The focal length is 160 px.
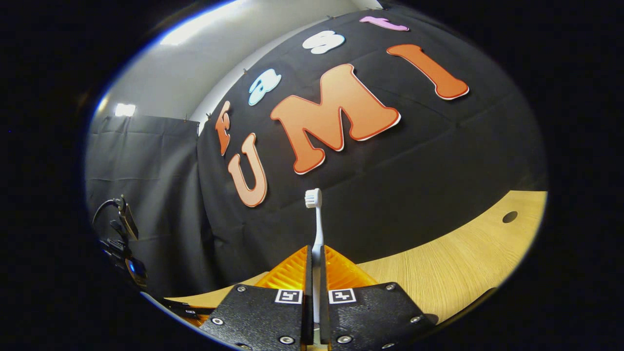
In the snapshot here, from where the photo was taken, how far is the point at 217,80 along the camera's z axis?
1032mm

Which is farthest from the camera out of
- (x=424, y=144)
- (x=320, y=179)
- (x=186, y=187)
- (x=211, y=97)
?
(x=211, y=97)

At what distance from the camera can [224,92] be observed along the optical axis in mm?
890

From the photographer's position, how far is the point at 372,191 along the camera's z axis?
15.48 inches

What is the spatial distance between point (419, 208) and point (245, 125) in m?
0.77

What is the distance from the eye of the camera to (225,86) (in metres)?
0.90

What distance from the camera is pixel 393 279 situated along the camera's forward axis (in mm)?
258

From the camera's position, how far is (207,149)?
2.922 feet

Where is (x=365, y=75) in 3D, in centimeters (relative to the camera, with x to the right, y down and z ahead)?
(15.3, -35.5, 34.7)

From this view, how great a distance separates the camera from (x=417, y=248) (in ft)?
1.09

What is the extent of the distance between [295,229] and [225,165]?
0.56m

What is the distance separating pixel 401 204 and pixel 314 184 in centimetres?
26.4

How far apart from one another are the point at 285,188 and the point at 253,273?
26.50 inches

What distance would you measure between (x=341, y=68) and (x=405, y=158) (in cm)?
38.1

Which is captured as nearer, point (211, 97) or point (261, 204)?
point (261, 204)

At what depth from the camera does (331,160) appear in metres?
0.44

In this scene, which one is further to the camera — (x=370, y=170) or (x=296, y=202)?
(x=296, y=202)

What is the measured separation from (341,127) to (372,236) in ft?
1.17

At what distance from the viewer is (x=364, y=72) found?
13.64 inches

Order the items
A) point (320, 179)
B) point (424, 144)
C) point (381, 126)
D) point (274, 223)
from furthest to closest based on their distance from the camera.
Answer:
1. point (274, 223)
2. point (320, 179)
3. point (381, 126)
4. point (424, 144)

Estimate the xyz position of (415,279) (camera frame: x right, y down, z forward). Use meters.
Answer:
(0.212, 0.235, 0.211)

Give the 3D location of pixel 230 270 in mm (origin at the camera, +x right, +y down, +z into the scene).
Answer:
(-551, 676, 760)

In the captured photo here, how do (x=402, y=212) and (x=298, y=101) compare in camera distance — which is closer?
(x=402, y=212)
